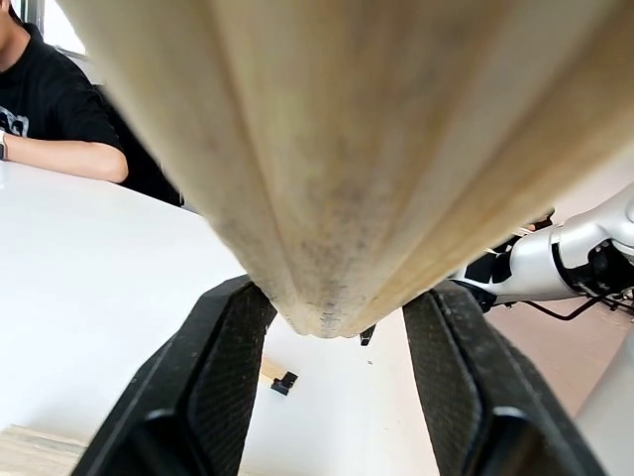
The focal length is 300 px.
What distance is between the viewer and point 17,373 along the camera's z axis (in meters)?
0.255

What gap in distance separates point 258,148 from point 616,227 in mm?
299

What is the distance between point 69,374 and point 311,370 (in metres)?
0.241

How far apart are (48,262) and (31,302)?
0.287 ft

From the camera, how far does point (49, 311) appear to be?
0.321 metres

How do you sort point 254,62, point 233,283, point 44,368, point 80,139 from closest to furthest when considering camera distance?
point 254,62
point 233,283
point 44,368
point 80,139

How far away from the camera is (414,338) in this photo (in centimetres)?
8.4

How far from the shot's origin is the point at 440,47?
0.034 meters

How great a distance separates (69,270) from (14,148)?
1.453 feet

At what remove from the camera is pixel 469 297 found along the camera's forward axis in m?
0.072

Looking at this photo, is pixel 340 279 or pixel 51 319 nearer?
pixel 340 279

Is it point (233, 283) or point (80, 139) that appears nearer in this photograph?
point (233, 283)

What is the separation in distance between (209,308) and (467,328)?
0.185ft

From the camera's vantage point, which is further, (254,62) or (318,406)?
(318,406)

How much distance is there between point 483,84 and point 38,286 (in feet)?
1.560

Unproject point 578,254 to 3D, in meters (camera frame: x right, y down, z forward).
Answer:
(0.220, -0.003, 0.262)

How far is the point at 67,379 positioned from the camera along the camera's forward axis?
26.7cm

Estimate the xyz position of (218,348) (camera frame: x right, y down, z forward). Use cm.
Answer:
(-2.2, 1.8, 6.0)

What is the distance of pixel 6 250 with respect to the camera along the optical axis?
1.242 feet

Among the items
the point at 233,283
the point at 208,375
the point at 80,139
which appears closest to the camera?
the point at 208,375

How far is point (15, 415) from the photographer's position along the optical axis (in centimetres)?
23.0

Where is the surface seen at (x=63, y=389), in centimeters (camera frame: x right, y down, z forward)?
(-22.9, 11.5, 26.0)

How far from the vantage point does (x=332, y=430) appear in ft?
1.015
